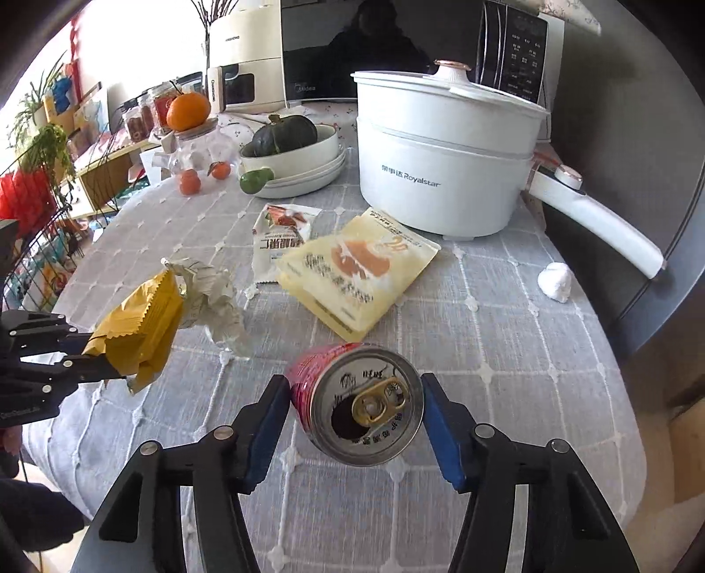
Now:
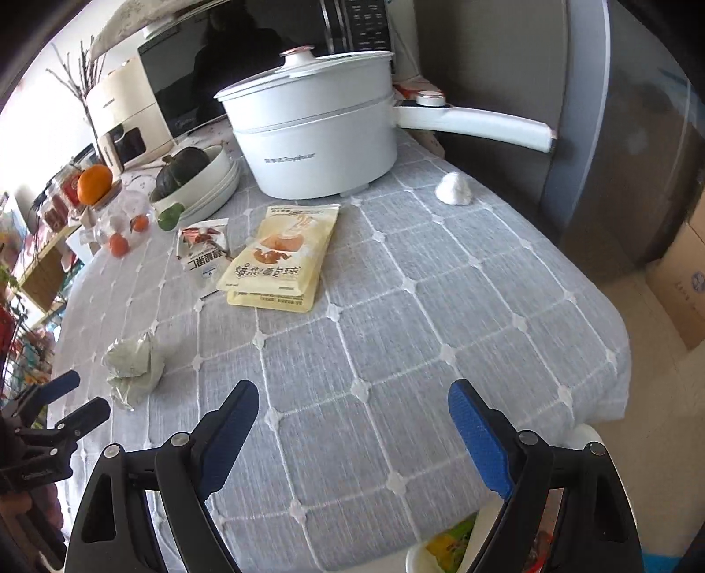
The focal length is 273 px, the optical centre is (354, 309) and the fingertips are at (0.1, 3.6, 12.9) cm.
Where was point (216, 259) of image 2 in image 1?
[292, 248]
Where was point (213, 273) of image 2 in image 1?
[281, 256]
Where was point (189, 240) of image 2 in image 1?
[271, 218]
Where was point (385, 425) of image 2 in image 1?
[406, 513]
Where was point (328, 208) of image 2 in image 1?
[427, 244]
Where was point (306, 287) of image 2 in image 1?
[368, 325]
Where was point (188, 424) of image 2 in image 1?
[190, 418]
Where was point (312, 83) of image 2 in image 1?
[467, 108]
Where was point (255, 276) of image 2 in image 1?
[323, 278]
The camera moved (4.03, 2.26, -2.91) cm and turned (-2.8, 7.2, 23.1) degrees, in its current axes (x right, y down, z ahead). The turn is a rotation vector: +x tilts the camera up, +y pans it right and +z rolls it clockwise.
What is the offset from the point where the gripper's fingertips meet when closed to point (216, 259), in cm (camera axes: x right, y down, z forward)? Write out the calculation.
Match in image 1: (292, 248)
Lens distortion: too large to triangulate
Depth by eye: about 26.9 cm
Right of the camera: about -15.2 cm
Down from the camera: about -5.6 cm
Offset = (right, down, depth) - fingertips = (-15.2, -5.6, 26.9) - (0.1, 3.6, 12.9) = (-15.3, -9.2, 14.0) cm
Between the fingers? no
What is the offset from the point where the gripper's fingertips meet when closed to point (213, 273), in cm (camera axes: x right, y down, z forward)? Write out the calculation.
Match in image 1: (281, 256)
Lens distortion: too large to triangulate
Depth by eye: about 27.1 cm
Right of the camera: about -15.6 cm
Down from the camera: about -4.0 cm
Offset = (right, down, depth) - fingertips = (-15.6, -4.0, 27.1) - (0.1, 3.6, 12.9) = (-15.7, -7.6, 14.2) cm
Between the fingers? no
